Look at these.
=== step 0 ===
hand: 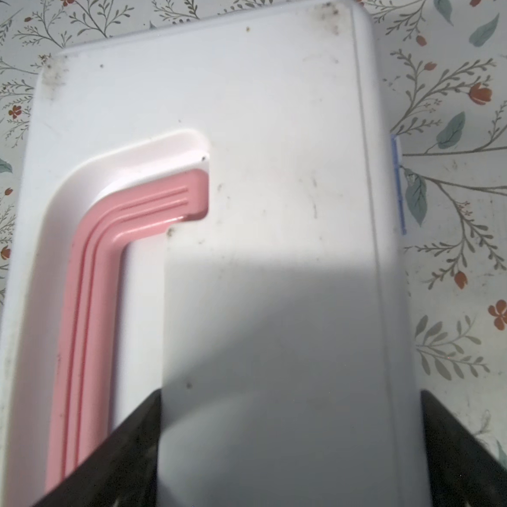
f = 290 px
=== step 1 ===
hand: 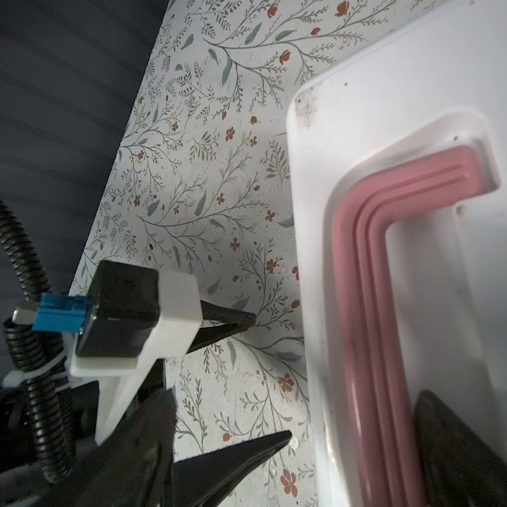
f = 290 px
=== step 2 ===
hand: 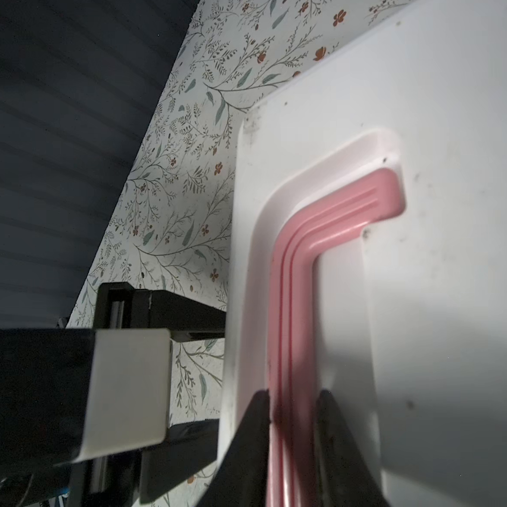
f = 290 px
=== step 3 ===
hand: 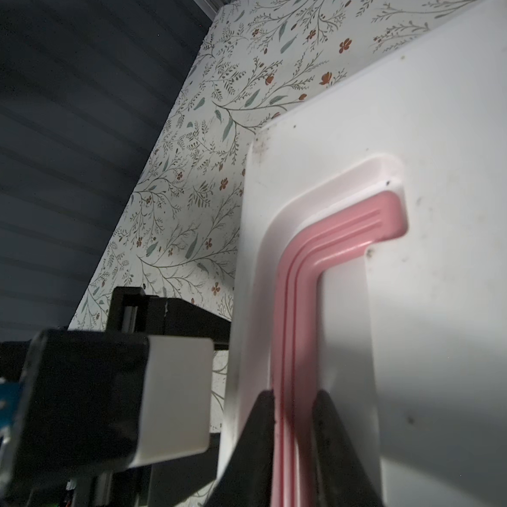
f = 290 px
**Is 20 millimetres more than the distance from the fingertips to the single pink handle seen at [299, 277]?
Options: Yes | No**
No

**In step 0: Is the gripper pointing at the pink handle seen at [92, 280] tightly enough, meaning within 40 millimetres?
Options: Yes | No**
No

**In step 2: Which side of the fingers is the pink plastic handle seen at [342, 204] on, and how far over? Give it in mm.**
18 millimetres right.

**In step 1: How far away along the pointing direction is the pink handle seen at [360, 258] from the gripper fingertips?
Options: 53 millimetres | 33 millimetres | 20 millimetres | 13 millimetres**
33 millimetres

